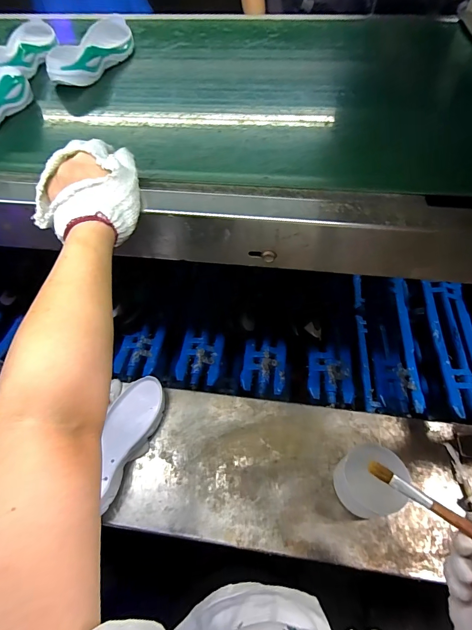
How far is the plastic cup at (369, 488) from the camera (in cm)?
51.1
